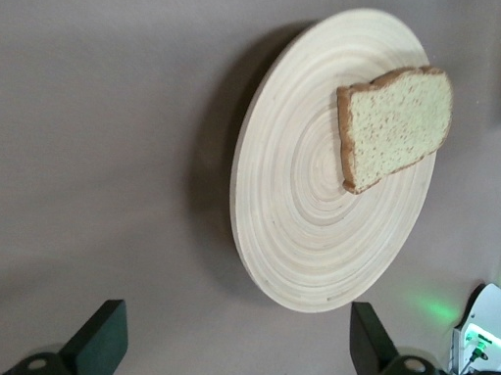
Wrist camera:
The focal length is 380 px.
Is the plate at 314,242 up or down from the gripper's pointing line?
Move down.

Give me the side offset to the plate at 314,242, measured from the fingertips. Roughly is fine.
65 millimetres right, roughly.

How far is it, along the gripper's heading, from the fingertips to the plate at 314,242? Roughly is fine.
Approximately 236 millimetres.

